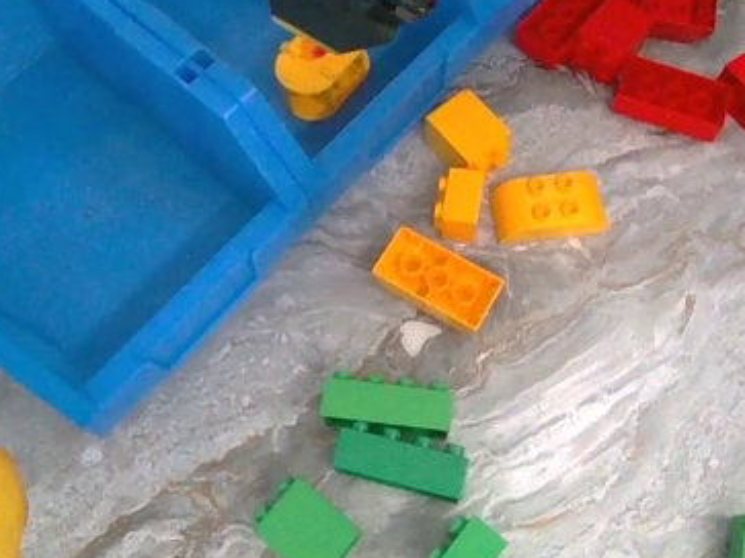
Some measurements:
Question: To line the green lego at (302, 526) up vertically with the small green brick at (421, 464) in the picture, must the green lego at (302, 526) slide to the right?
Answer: yes

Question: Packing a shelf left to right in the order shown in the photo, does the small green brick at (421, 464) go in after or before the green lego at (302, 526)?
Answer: after

